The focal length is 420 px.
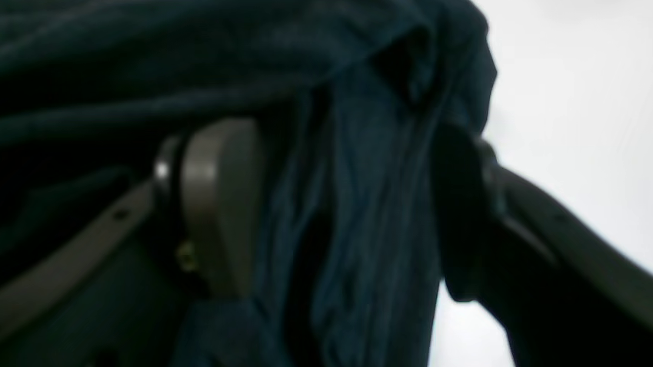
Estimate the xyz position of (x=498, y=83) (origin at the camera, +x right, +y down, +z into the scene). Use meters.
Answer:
(0.067, -0.039, 0.162)

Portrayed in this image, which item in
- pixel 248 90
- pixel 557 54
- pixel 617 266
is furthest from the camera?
pixel 557 54

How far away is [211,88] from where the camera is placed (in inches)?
4.69

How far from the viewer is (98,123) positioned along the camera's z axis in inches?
4.43

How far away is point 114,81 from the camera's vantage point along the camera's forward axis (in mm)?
115

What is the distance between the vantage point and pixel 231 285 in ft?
0.288

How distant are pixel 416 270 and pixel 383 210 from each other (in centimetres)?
2.3

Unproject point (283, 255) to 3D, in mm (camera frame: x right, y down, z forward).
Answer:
(-13, 22, 127)

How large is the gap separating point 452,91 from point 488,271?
0.236 ft

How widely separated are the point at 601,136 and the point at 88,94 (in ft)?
0.618

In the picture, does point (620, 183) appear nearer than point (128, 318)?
No

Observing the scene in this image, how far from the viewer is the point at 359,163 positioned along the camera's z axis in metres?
0.134

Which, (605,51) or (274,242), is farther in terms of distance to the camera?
(605,51)

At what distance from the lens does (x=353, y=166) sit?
0.438 feet

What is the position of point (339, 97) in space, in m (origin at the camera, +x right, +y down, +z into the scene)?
(0.004, -0.026, 0.131)

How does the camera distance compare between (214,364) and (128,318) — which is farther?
(214,364)

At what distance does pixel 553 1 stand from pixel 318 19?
11.0 cm

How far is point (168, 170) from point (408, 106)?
85 mm

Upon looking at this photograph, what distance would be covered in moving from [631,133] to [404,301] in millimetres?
128

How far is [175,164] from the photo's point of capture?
0.259 feet

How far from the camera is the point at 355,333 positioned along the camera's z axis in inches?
5.17

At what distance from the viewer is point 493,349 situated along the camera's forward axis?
6.42 inches

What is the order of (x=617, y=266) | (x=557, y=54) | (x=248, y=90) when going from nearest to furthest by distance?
(x=617, y=266) < (x=248, y=90) < (x=557, y=54)
